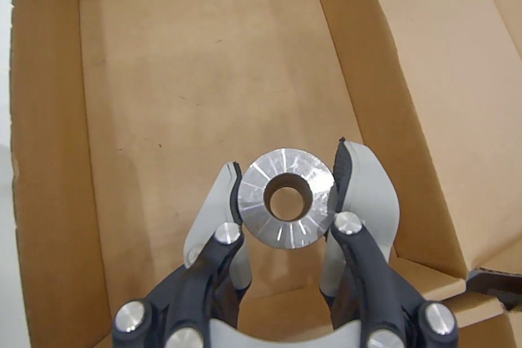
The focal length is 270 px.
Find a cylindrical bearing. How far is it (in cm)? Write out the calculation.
Location: (282, 167)
Endpoints: (286, 148), (286, 248)
Apparent size = 248 - 148 = 100 px
True size ≈ 4.1 cm
Depth = focal length · true size / apparent size = 270 · 4.1 / 100 = 11.1 cm
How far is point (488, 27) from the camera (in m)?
0.239
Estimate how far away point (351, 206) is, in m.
0.099
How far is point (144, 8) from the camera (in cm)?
21.9
